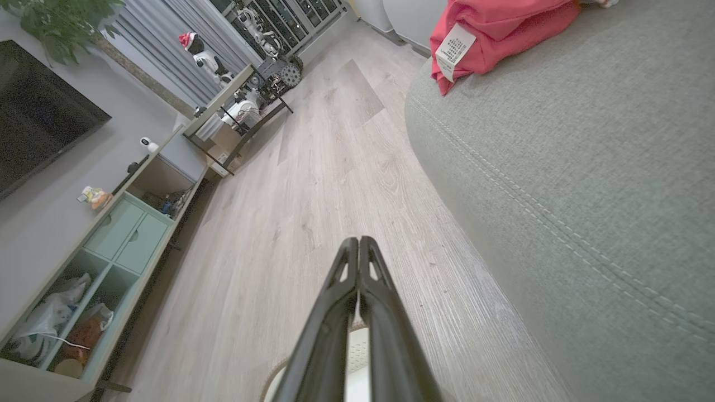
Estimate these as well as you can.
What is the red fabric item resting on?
The red fabric item is on the grey sofa.

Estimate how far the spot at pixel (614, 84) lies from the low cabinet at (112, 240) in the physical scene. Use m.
1.94 m.

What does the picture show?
A tilted view of a living room with a wood-look floor, a grey sofa holding a red cloth item, a low cabinet below a dark screen, and a gripper in the foreground.

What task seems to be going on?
The gripper is empty and over the floor near the sofa, so the exact task isn't clear, though it may be tidying the living room.

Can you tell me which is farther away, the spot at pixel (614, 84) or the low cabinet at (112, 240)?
The low cabinet at (112, 240).

